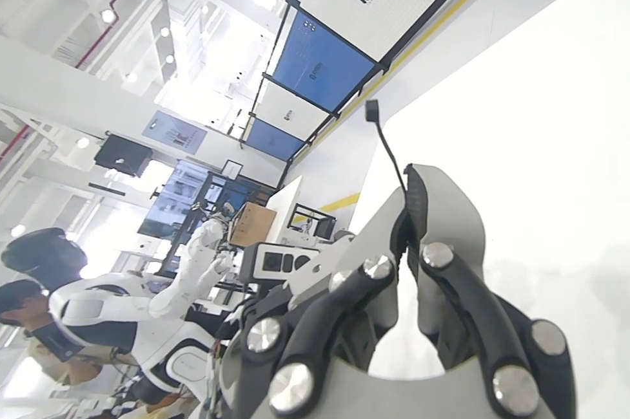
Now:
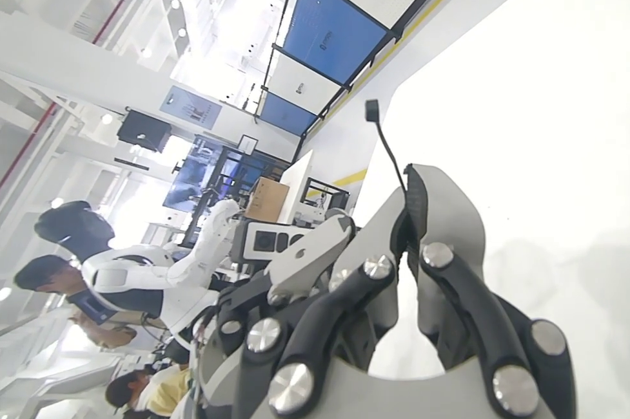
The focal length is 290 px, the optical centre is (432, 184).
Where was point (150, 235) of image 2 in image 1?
[121, 264]
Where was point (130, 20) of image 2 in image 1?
[117, 47]
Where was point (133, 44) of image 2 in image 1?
[117, 69]
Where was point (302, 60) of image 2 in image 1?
[291, 88]
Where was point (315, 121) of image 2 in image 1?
[302, 147]
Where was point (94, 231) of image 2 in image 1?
[66, 259]
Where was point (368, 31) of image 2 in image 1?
[357, 63]
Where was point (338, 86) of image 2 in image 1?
[327, 114]
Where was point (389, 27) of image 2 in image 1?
[377, 60]
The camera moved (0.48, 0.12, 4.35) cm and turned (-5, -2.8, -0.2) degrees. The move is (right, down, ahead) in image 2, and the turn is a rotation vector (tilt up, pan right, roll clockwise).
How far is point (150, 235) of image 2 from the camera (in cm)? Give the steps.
Same point in image 1: (121, 264)
Lens distortion: small
Without the rotation = (121, 264) rotated by (5, 2.8, 0.2) degrees = (155, 233)
Disparity in x = 155 - 150 = 5 px, too small to triangulate
Depth by eye ≈ 378.3 cm
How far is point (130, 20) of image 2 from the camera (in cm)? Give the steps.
Same point in image 1: (117, 47)
Lens distortion: small
Without the rotation = (117, 47) rotated by (5, 2.8, 0.2) degrees = (134, 22)
Disparity in x = 134 - 130 = 4 px, too small to triangulate
Depth by eye ≈ 371.8 cm
